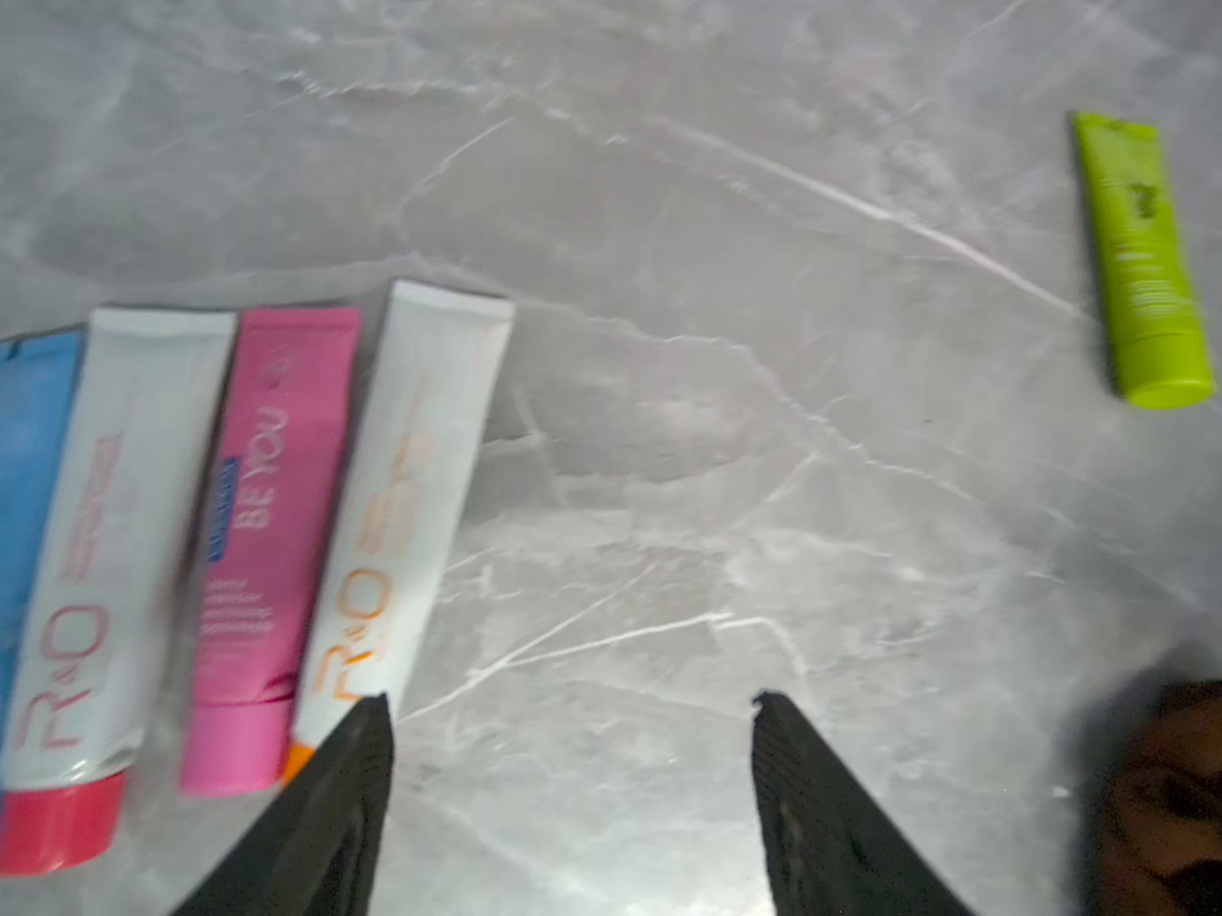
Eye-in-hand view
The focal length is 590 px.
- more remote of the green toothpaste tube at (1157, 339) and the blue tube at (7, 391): the green toothpaste tube
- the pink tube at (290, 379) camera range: 20.9 centimetres
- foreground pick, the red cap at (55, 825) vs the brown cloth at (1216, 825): the red cap
